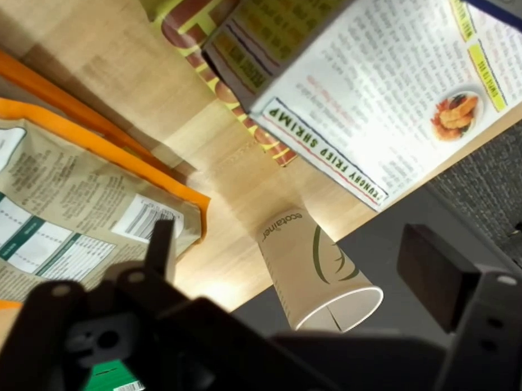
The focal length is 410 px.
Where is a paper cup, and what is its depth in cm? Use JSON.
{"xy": [331, 297], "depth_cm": 33.7}
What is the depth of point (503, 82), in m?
0.204
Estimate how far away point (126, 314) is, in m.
0.108
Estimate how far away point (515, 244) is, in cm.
390.2
